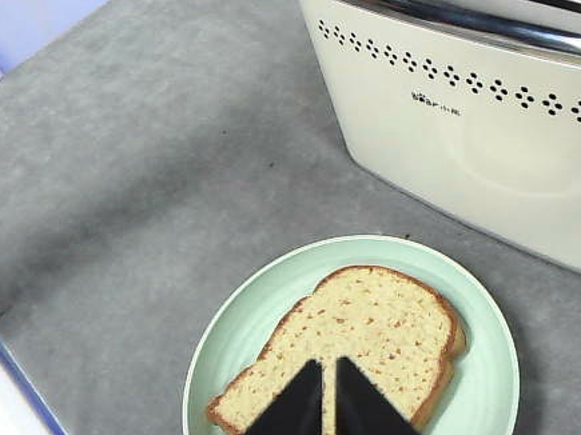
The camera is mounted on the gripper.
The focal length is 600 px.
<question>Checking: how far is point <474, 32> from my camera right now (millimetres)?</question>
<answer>274 millimeters</answer>
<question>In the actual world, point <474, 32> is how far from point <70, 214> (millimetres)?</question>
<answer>408 millimeters</answer>
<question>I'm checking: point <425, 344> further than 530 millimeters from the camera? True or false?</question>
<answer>False</answer>
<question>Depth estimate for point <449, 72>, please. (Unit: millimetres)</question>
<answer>302 millimeters</answer>
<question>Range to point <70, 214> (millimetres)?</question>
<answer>557 millimeters</answer>
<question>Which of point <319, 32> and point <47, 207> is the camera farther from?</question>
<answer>Point <47, 207></answer>
